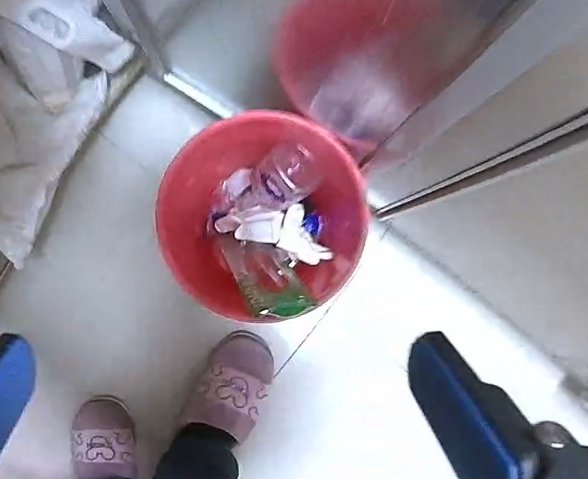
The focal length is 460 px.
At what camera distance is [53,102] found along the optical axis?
0.47 metres

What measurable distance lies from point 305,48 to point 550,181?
0.19 meters

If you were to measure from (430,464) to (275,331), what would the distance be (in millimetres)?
351

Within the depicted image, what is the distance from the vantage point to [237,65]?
1.350ft

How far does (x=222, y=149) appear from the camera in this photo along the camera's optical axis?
1.586 ft

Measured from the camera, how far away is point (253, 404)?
0.61 meters

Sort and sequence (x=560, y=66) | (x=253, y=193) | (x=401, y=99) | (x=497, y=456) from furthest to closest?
(x=253, y=193) > (x=401, y=99) > (x=560, y=66) > (x=497, y=456)

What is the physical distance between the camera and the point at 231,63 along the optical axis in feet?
1.37

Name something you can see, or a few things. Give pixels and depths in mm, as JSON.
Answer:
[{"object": "glove", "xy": [265, 227], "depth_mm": 528}, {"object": "bin", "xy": [179, 250], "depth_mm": 483}]

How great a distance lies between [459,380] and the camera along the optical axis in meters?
0.09

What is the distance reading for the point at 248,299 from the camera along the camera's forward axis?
51.4 cm

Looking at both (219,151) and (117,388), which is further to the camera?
(117,388)

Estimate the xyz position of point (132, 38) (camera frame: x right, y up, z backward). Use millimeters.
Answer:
(-176, 225, -457)

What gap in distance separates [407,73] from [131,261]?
0.50m

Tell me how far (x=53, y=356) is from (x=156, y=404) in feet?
0.58

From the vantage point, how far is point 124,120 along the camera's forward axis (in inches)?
24.87

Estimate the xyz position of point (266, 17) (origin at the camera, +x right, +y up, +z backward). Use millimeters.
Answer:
(-15, 151, -289)

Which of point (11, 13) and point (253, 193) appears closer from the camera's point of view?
point (11, 13)
